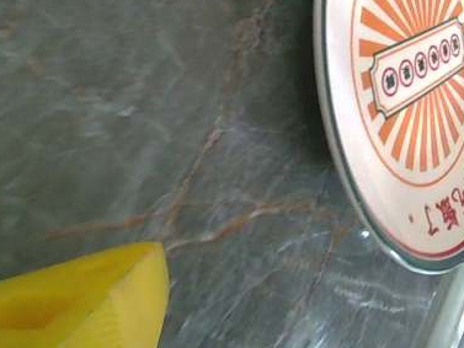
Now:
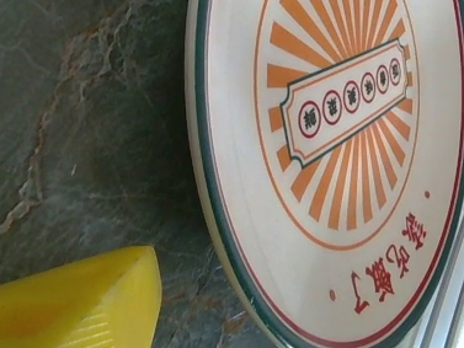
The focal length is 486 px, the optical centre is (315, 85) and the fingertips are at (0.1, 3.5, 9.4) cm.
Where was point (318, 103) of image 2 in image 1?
[395, 69]
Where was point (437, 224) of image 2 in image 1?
out of view
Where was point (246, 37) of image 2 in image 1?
[344, 19]
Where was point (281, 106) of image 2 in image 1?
[369, 71]
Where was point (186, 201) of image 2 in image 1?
[307, 138]
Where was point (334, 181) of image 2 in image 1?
[409, 131]
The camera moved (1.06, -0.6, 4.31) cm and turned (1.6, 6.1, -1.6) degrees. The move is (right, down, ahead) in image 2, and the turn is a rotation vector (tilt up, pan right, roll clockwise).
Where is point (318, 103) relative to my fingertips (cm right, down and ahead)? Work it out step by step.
In image 1: (395, 69)
Lens distortion: small
With the camera's turn undone = (395, 69) rotated by (-1.6, -6.1, 1.6) degrees = (343, 84)
Disparity in x = 343 − 318 = 25 px
Pixels from centre = 343 − 315 = 28 px
Depth = (focal length × move right − pixels from centre × move ahead) ÷ disparity = (486 × 1.06 − 28 × 4.31) ÷ 25 = (515.16 − 120.68) ÷ 25 = 394.48 ÷ 25 = 15.8 cm
Right of the camera = (x − centre x) × depth ÷ focal length = (318 − 315) × 15.8 ÷ 486 = 0.1 cm
Down from the camera = (y − centre y) × depth ÷ focal length = (103 − 85) × 15.8 ÷ 486 = 0.6 cm
From the fingertips = (right, down, depth) − fingertips = (0.1, 0.6, 15.8) − (0.1, 3.5, 9.4) = (0.0, -2.9, 6.4) cm
Between the fingers? no
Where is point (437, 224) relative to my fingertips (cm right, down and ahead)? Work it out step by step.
In image 1: out of view, so can't triangulate
Estimated depth ≈ 20.7 cm
Right of the camera = (x − centre x) × depth ÷ focal length = (437 − 315) × 20.7 ÷ 486 = 5.2 cm
Down from the camera = (y − centre y) × depth ÷ focal length = (224 − 85) × 20.7 ÷ 486 = 5.9 cm
From the fingertips = (right, down, depth) − fingertips = (5.2, 5.9, 20.7) − (0.1, 3.5, 9.4) = (5.1, 2.4, 11.3) cm
Between the fingers? no
